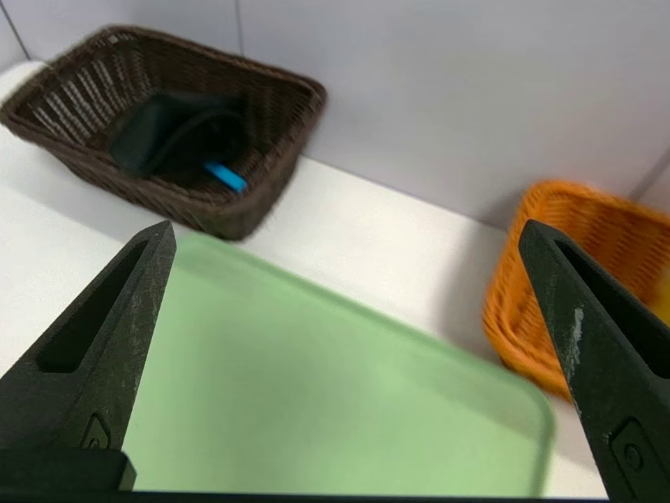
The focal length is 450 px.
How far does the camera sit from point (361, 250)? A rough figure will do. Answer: Depth: 47 cm.
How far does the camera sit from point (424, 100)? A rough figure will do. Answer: Depth: 43 cm.
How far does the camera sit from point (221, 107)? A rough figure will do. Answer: Depth: 45 cm.
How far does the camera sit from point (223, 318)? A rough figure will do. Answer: Depth: 41 cm.
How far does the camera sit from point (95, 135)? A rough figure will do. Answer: Depth: 52 cm.
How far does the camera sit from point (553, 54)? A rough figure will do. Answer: Depth: 36 cm.
